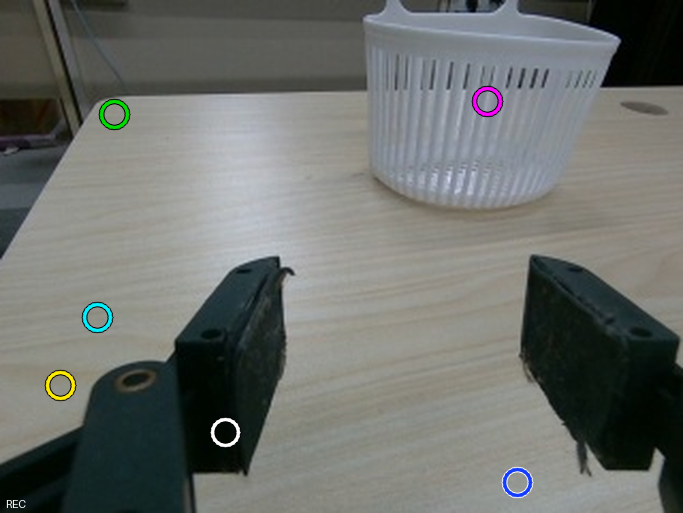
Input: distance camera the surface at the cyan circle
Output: Approx. 7.4 in
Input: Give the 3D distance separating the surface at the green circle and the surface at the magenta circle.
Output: Approx. 12.2 in
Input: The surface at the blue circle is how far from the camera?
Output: Approx. 5.3 in
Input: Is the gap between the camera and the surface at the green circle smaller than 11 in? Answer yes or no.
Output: No
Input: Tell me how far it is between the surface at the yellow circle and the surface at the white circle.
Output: Approx. 4.6 in
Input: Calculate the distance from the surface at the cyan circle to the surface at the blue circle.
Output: Approx. 6.5 in
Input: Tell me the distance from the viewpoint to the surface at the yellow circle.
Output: Approx. 6.3 in
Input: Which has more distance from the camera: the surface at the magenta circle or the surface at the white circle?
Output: The surface at the magenta circle
